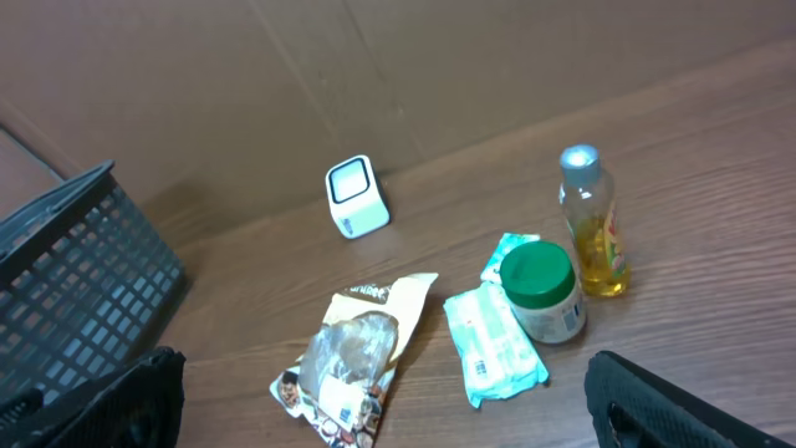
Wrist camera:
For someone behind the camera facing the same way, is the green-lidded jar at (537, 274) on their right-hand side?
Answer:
yes
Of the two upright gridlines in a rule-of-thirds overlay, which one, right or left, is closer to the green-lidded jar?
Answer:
right
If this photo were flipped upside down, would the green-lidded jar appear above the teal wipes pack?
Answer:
no
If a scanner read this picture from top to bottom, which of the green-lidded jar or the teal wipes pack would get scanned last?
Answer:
the teal wipes pack
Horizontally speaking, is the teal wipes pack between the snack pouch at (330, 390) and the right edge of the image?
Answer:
yes
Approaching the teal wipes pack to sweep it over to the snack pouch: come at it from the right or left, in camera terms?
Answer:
right
